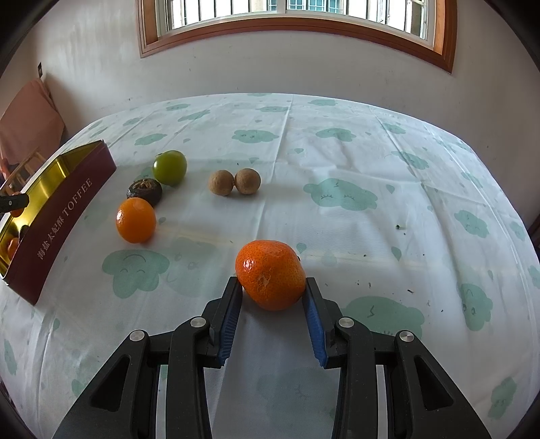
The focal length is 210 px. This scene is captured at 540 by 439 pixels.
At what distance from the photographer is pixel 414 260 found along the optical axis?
0.134 metres

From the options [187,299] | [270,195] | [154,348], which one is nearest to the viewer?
[154,348]

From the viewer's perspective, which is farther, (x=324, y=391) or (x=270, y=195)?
(x=270, y=195)

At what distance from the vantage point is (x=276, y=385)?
0.087m

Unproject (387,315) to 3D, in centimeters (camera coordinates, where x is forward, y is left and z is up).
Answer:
(10.9, -7.4, -5.5)

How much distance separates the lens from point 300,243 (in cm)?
14.7

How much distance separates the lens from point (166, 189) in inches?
7.47

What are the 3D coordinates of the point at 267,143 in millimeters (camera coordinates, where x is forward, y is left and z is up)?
(246, 5, 108)

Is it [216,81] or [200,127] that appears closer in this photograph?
[200,127]

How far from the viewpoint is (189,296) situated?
0.395ft

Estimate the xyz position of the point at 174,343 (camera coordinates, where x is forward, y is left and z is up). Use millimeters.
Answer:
(61, 35, -42)

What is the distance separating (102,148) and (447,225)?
417 millimetres

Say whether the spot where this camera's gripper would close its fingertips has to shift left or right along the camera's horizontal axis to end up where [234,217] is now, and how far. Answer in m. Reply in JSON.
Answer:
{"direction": "left", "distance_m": 0.030}

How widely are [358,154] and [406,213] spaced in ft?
0.341

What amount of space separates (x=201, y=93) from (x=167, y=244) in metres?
0.981

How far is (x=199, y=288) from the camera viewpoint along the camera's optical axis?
124 millimetres

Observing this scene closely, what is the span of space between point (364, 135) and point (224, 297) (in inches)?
11.93

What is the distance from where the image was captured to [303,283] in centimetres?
10.5

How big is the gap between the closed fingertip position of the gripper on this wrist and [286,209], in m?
0.067

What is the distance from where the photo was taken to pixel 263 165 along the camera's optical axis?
21.0 centimetres

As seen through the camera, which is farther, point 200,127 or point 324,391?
point 200,127

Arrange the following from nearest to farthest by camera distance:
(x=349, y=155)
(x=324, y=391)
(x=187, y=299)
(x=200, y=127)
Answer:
(x=324, y=391)
(x=187, y=299)
(x=349, y=155)
(x=200, y=127)

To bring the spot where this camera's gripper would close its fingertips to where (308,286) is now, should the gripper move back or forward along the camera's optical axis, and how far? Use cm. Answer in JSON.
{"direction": "back", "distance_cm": 2.4}

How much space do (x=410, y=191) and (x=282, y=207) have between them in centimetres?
14.6

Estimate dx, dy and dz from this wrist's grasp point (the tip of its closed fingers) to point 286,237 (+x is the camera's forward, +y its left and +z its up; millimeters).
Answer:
(21, -10, 30)

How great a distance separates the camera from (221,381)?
3.44 inches

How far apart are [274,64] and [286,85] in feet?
0.363
